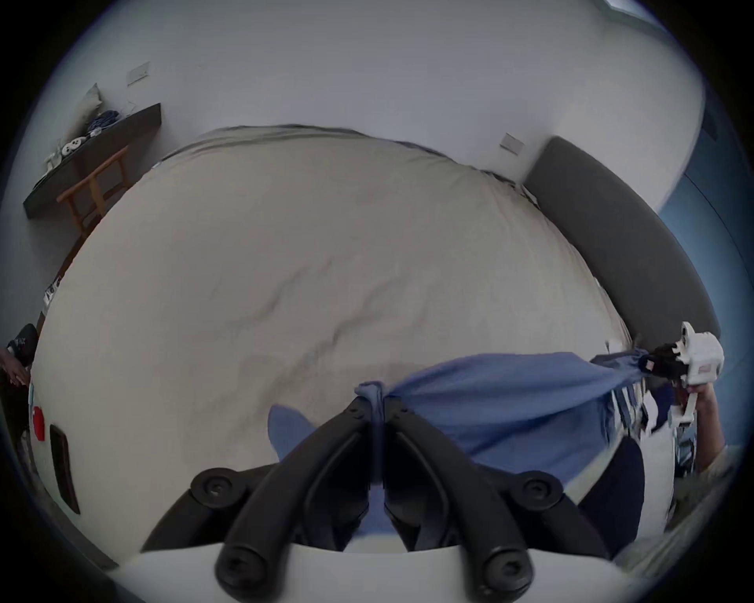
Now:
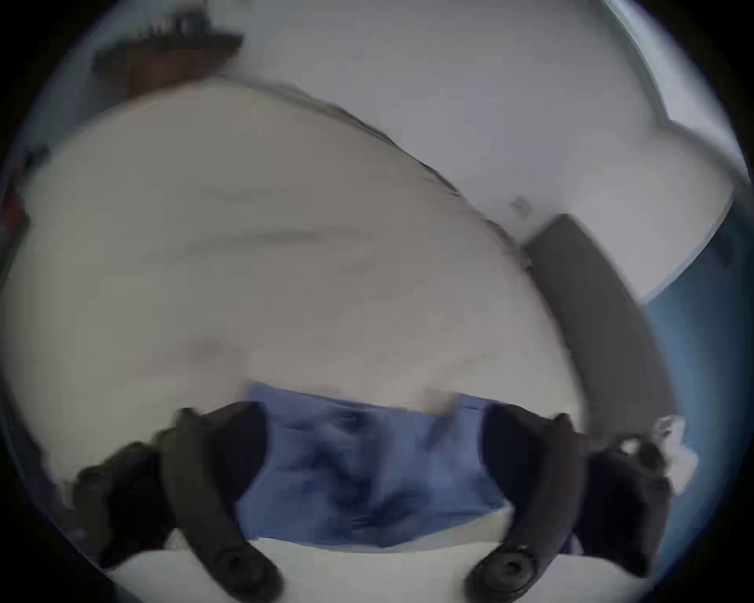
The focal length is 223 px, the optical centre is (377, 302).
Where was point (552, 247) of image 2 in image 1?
[556, 176]
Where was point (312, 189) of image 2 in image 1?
[320, 254]
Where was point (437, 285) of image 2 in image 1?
[481, 294]
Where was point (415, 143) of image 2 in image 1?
[381, 124]
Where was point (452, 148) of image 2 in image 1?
[421, 114]
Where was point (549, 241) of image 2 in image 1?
[550, 169]
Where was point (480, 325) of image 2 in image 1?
[530, 311]
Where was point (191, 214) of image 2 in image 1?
[223, 368]
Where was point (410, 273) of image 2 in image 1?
[454, 298]
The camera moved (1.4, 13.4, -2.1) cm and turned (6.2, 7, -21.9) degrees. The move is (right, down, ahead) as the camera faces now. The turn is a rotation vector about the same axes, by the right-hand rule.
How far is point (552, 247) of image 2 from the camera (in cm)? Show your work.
Match in image 1: (556, 176)
Lens distortion: too large to triangulate
Depth ≈ 114.3 cm
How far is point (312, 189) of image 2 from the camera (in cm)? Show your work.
Match in image 1: (320, 254)
Lens distortion: too large to triangulate
Depth ≈ 37.7 cm
